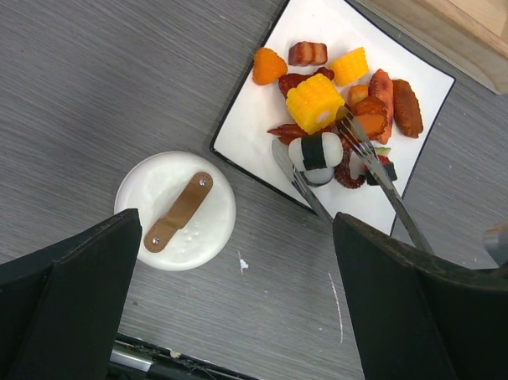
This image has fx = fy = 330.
> How far to the side of the end effector does the food at (406, 114) lie in cm?
Right: 17.9 centimetres.
> How far is it from the fingertips to the white lid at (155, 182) in cm?
15.0 centimetres.
> so is the white plate at (316, 15) left of the tool tip or what
No.
